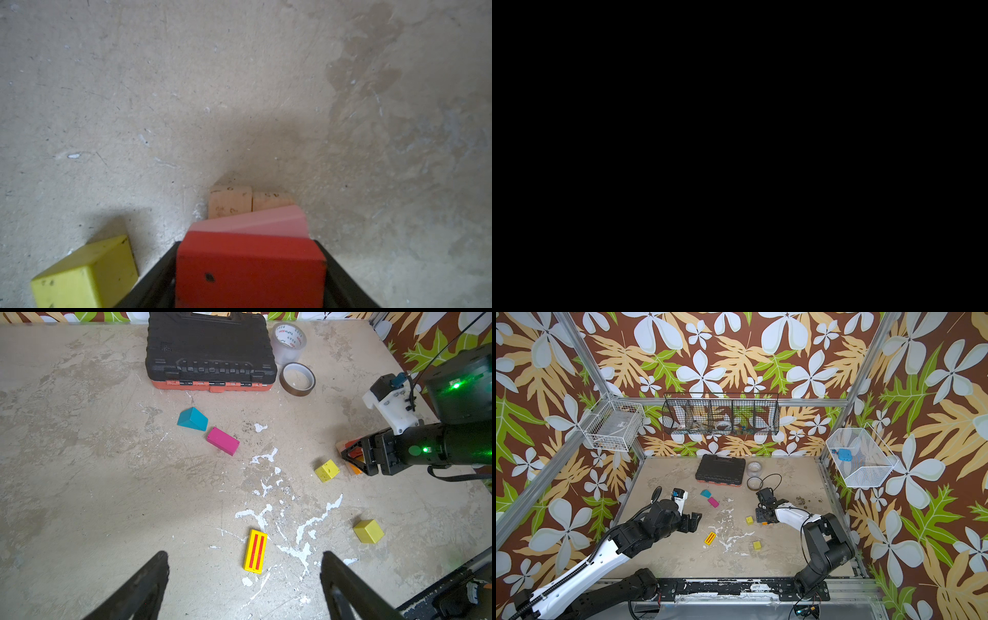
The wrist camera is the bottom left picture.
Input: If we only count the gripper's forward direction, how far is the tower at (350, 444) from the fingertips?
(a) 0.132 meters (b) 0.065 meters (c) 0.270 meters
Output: c
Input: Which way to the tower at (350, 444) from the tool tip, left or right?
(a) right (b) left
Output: a
